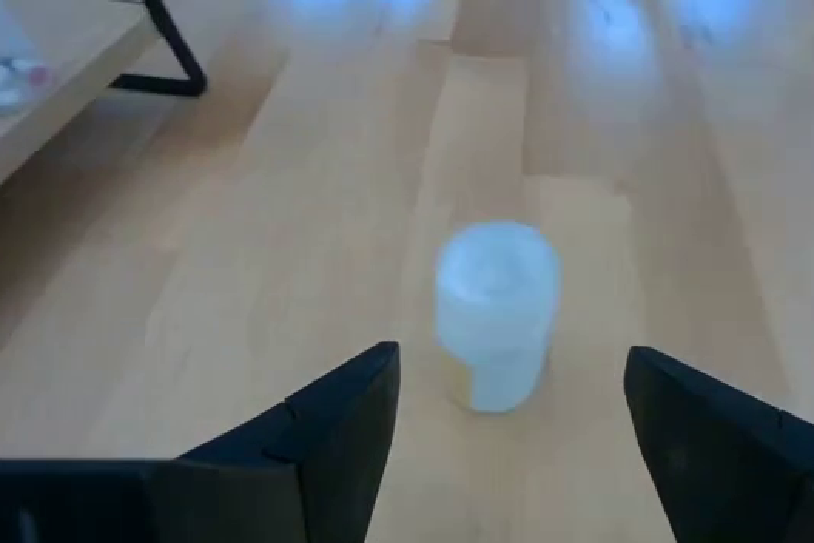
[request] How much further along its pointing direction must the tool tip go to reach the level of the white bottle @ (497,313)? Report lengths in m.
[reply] approximately 0.015 m
